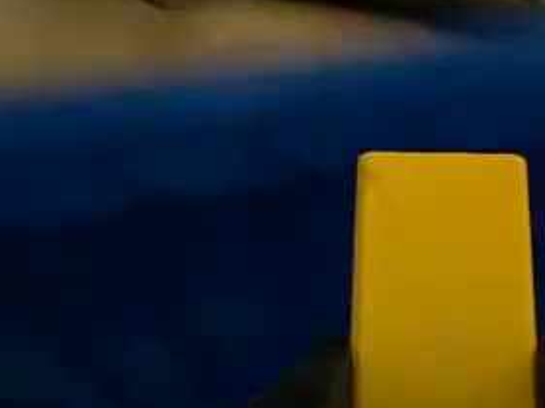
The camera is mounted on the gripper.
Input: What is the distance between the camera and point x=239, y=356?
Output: 23.2cm from the camera.
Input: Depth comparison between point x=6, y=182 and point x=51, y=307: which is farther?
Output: Point x=51, y=307 lies farther out.
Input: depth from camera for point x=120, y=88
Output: Depth: 14.3cm.
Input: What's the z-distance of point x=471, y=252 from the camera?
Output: That's 9.6cm.
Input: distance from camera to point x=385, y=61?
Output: 14.4cm from the camera.
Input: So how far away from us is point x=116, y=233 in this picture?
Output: Looks like 15.0cm.
